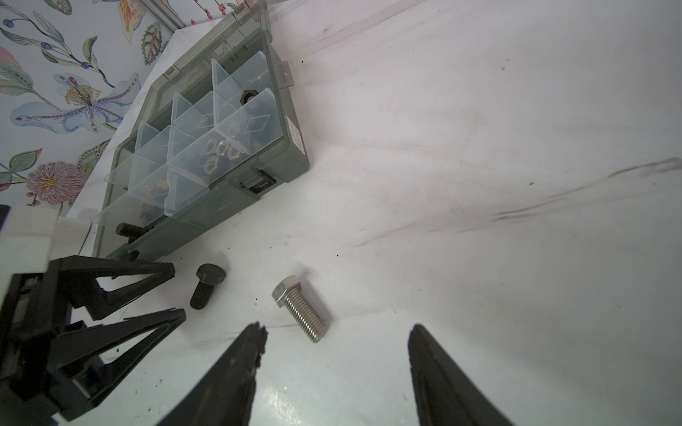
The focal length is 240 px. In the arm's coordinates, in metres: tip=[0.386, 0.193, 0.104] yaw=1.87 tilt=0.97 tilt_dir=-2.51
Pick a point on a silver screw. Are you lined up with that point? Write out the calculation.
Silver screw: at (287, 295)
Where the gripper would land if lowered vertically: (384, 328)
Error right in the picture ≈ -0.073 m
Error up in the picture ≈ 0.022 m
Picture right, in the arm's axes = (cos(yaw), sin(yaw)) = (cos(1.87), sin(1.87)) = (-0.295, 0.956)
Picture up, in the arm's axes = (-sin(yaw), cos(yaw)) = (-0.956, -0.295)
Move = error right · picture right + error up · picture up = -0.073 · (-0.295, 0.956) + 0.022 · (-0.956, -0.295) = (0.001, -0.076) m
New position = tip + move = (0.386, 0.193) + (0.001, -0.076) = (0.387, 0.117) m
Distance to move = √(0.001² + (-0.076)²) = 0.076 m
Lined up (within 0.02 m)? 0.076 ≥ 0.02, so no
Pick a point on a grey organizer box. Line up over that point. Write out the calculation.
Grey organizer box: at (214, 148)
Where the gripper would land if lowered vertically: (384, 328)
Error right in the picture ≈ -0.166 m
Error up in the picture ≈ 0.168 m
Picture right, in the arm's axes = (cos(yaw), sin(yaw)) = (cos(1.87), sin(1.87)) = (-0.295, 0.956)
Picture up, in the arm's axes = (-sin(yaw), cos(yaw)) = (-0.956, -0.295)
Move = error right · picture right + error up · picture up = -0.166 · (-0.295, 0.956) + 0.168 · (-0.956, -0.295) = (-0.112, -0.208) m
New position = tip + move = (0.386, 0.193) + (-0.112, -0.208) = (0.274, -0.015) m
Distance to move = √((-0.112)² + (-0.208)²) = 0.236 m
Lined up before moving (within 0.02 m)? 0.236 ≥ 0.02, so no
